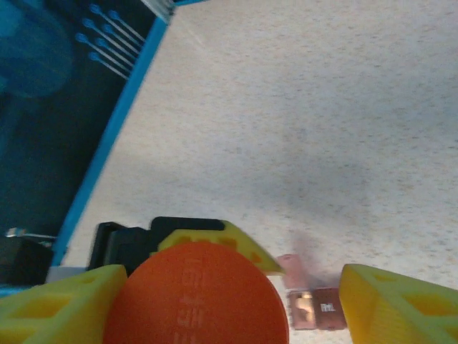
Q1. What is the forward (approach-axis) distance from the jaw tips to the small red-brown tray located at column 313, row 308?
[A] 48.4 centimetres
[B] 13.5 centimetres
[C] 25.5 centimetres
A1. B

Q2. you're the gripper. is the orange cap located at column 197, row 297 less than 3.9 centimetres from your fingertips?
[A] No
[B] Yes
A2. B

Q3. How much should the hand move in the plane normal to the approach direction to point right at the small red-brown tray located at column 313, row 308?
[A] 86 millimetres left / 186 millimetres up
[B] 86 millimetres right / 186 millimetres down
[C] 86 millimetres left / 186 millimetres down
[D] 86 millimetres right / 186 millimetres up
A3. B

